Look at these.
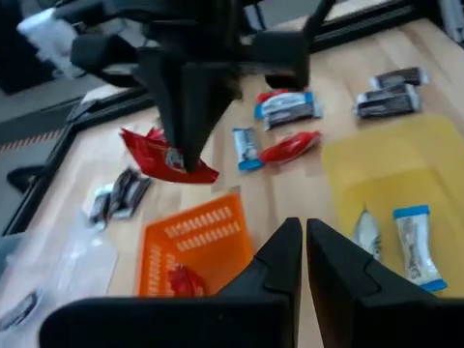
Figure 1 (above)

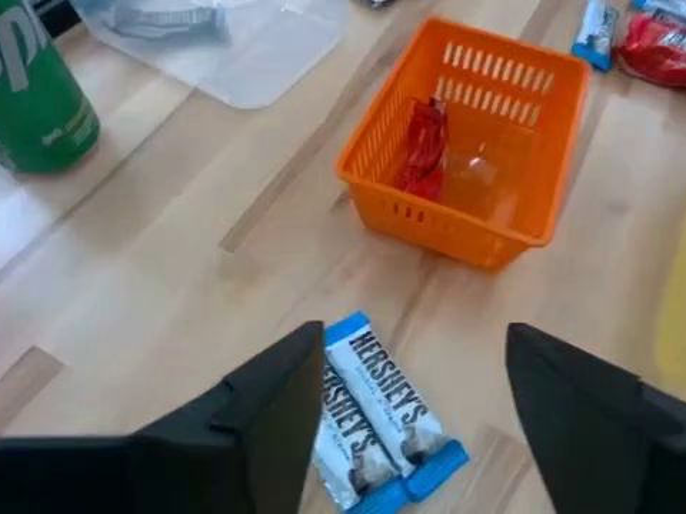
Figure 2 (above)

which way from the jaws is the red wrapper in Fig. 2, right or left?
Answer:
right
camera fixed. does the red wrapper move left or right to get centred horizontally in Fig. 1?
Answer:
right
